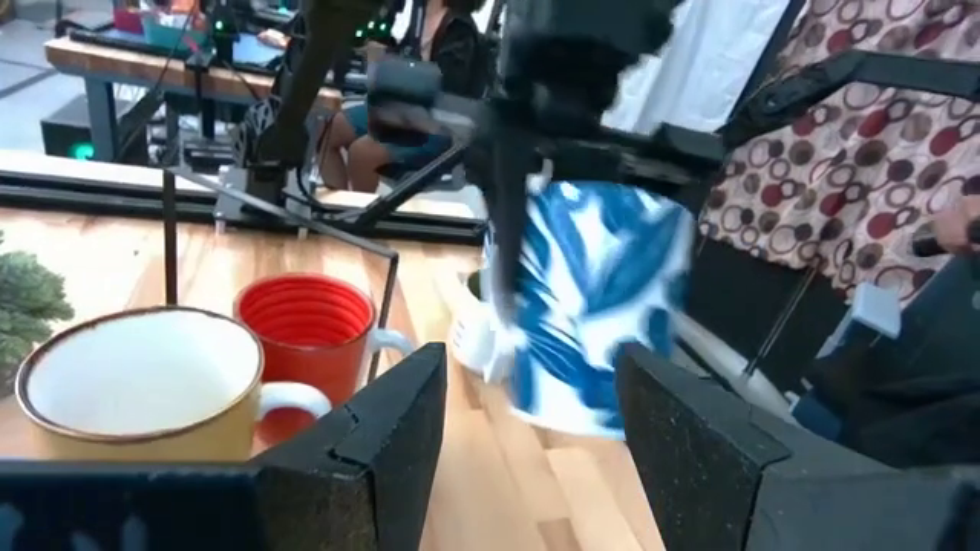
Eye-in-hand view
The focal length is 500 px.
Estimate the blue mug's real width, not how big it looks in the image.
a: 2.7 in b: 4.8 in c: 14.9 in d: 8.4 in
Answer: a: 2.7 in
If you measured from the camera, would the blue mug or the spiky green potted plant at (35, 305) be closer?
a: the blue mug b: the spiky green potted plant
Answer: a: the blue mug
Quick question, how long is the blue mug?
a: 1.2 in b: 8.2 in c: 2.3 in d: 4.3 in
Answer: d: 4.3 in
